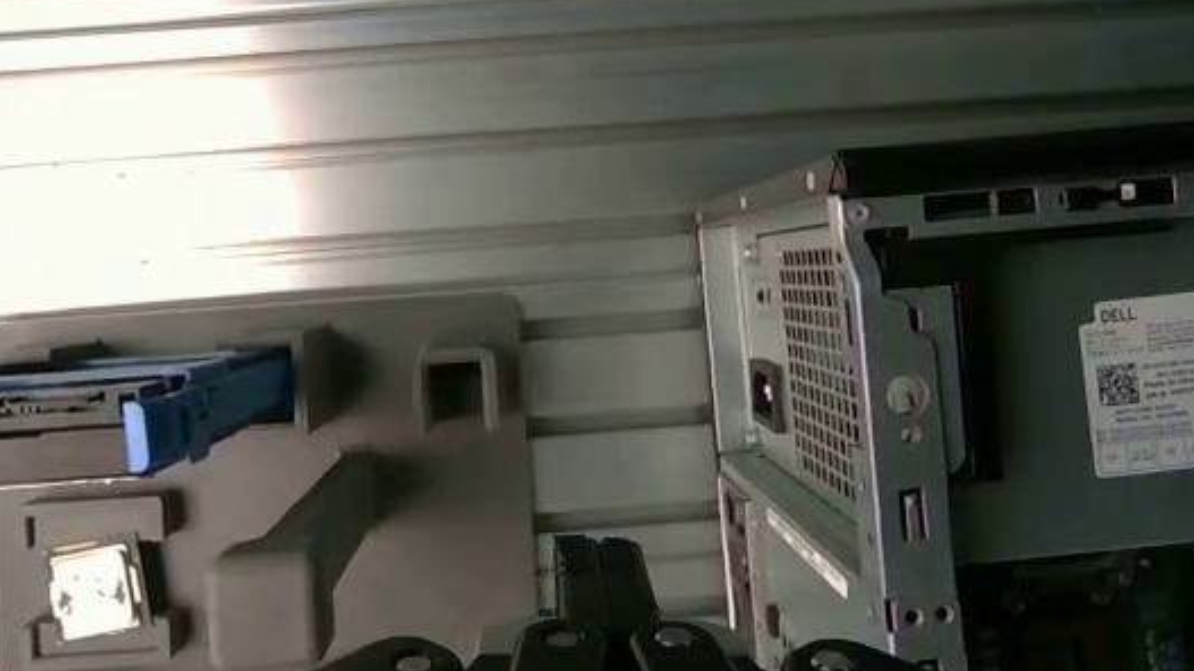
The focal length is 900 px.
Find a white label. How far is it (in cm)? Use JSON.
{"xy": [1170, 361], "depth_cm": 21.8}
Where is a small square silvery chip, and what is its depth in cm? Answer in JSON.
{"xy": [98, 592], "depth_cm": 34.6}
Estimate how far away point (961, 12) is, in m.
0.383
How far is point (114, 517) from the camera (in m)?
0.351
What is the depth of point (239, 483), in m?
0.361
